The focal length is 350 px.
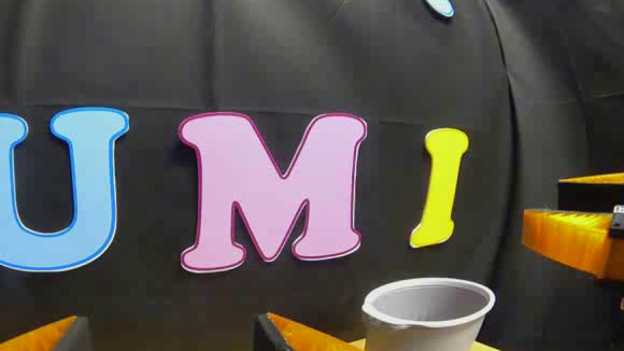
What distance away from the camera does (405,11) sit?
68.7 centimetres

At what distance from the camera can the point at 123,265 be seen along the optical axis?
1.447 ft

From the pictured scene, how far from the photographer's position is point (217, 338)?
21.95 inches

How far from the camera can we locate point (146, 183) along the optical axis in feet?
1.457

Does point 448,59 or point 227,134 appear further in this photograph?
point 448,59

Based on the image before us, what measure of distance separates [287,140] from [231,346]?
1.448 feet

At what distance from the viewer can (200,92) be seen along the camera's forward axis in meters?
0.476

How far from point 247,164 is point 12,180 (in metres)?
0.356

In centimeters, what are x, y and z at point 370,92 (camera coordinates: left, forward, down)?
(-11.7, 61.8, -16.6)

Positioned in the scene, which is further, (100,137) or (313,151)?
(313,151)

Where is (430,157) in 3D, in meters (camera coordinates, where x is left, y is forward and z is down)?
(-0.252, 0.686, -0.037)

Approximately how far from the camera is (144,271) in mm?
459

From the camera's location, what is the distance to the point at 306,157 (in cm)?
55.2

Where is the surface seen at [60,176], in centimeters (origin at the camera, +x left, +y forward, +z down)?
(34.4, 38.4, 0.3)

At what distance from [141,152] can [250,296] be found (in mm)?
331

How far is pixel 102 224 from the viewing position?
16.30 inches

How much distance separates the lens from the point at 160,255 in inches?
18.34

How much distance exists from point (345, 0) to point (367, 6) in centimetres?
5.2

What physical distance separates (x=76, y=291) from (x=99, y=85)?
370mm

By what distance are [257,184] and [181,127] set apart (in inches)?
5.91

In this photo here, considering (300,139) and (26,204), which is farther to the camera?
(300,139)
